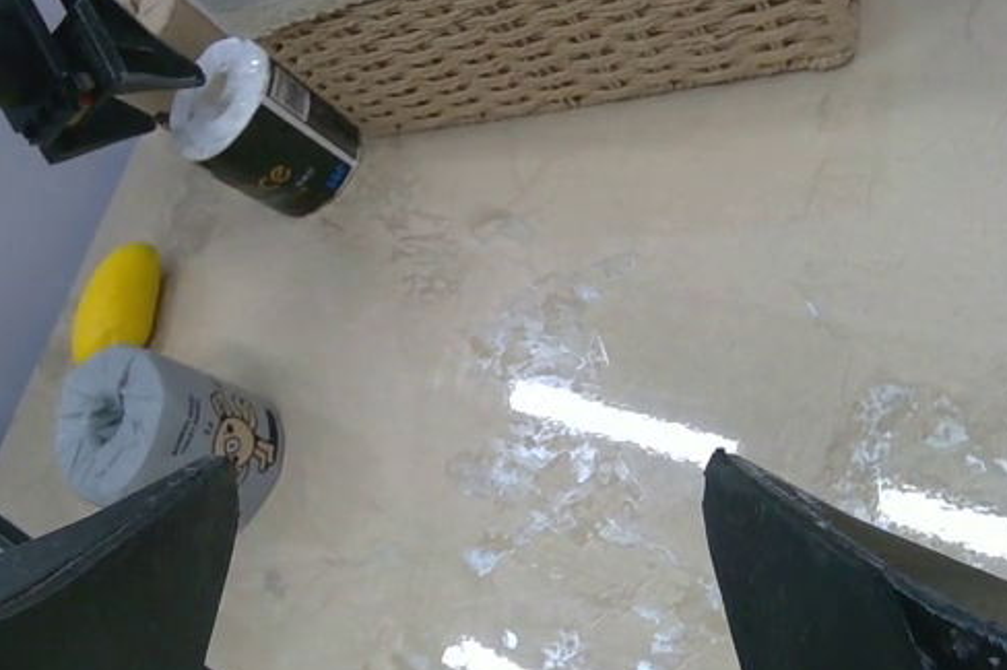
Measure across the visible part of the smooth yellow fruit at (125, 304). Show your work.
Actual size ≈ 6.1 cm
Opposite edges: (79, 304), (155, 304)
Size in pixels = 155 − 79 = 76 px
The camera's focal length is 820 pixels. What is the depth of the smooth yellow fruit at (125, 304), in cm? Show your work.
Distance from the camera = focal length × actual size / size in pixels = 820 × 6.1 / 76 = 65.8 cm
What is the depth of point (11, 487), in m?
0.742
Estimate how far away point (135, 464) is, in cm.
48.1
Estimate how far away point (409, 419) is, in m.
0.525
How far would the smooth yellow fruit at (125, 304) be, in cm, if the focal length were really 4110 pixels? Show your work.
Distance from the camera = focal length × actual size / size in pixels = 4110 × 6.1 / 76 = 329.9 cm
